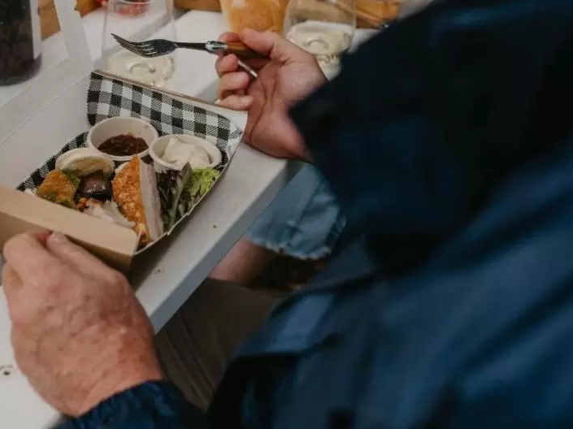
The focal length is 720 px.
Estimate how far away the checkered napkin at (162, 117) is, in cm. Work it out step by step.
Endpoints: (16, 188), (229, 162)
Physical size ~ 24.9 cm
Size in the image = sqrt((229 - 16)**2 + (188 - 162)**2) = 215 px
Distance from the camera = focal length * physical size / size in the image = 720 * 24.9 / 215 = 83.4 cm
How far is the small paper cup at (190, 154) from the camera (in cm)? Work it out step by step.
Endpoints: (148, 152), (220, 152)
Physical size ~ 8.0 cm
Size in the image = 220 - 148 = 72 px
Distance from the camera = focal length * physical size / size in the image = 720 * 8.0 / 72 = 80.0 cm
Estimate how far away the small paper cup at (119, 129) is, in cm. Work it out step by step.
Endpoints: (86, 137), (158, 137)
Physical size ~ 8.2 cm
Size in the image = 158 - 86 = 72 px
Distance from the camera = focal length * physical size / size in the image = 720 * 8.2 / 72 = 82.0 cm
